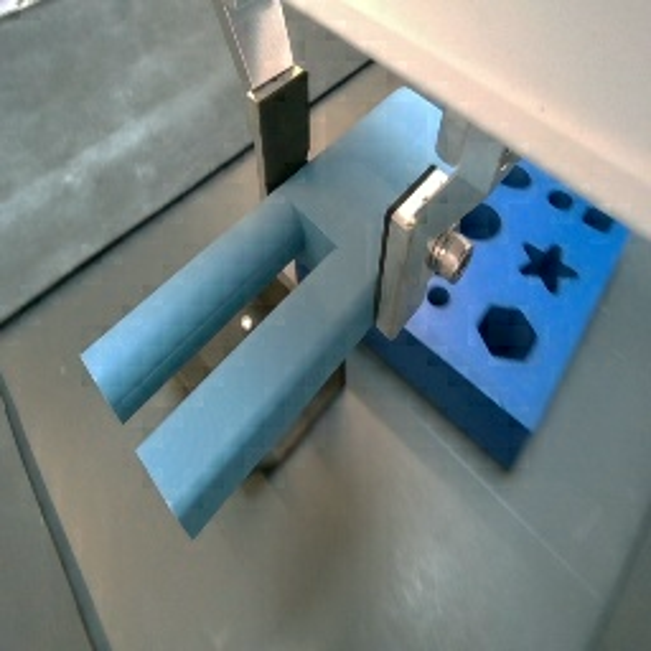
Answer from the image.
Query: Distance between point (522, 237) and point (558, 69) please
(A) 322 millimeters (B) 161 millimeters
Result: (A) 322 millimeters
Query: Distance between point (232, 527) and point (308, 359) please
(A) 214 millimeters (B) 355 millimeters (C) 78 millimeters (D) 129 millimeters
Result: (A) 214 millimeters
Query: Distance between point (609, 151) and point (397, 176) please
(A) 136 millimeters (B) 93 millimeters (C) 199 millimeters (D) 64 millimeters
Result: (B) 93 millimeters
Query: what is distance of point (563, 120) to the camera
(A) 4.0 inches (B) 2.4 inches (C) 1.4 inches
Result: (B) 2.4 inches
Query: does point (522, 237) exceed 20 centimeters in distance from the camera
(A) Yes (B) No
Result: (A) Yes
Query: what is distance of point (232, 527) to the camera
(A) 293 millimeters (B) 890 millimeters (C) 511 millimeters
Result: (A) 293 millimeters
